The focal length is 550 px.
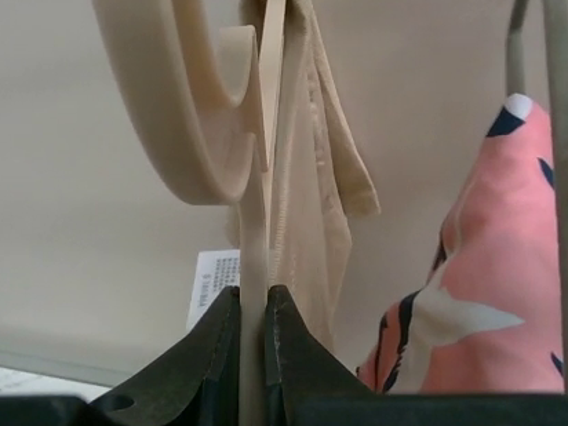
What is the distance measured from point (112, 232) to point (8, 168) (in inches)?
4.28

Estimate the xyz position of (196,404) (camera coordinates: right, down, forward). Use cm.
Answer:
(-1.2, 2.6, 7.2)

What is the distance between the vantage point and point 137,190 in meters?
0.477

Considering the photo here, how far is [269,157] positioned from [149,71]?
0.088 meters

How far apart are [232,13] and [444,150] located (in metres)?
0.170

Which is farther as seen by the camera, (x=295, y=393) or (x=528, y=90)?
(x=528, y=90)

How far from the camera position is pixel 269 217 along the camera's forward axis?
14.6 cm

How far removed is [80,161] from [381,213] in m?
0.258

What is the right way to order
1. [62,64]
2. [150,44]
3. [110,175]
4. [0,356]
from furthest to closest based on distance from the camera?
1. [0,356]
2. [110,175]
3. [62,64]
4. [150,44]

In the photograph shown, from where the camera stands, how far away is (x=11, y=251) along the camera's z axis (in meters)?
0.584

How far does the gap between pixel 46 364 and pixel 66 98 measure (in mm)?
444

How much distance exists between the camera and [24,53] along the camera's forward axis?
403 millimetres

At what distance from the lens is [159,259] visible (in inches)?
21.04

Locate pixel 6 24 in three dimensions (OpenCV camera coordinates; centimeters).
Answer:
(-19.9, -13.5, 38.8)

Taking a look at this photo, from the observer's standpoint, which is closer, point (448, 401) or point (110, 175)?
point (448, 401)

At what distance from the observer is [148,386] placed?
0.262 ft

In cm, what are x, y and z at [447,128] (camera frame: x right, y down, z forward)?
(11.0, -5.6, 36.9)

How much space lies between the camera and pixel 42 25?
15.06 inches

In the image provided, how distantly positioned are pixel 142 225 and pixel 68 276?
0.482ft

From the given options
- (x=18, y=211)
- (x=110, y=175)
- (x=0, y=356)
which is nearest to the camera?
(x=110, y=175)

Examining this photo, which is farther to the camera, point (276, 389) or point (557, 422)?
point (276, 389)

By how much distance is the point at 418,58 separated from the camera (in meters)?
0.340

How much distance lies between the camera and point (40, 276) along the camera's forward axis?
60.3cm
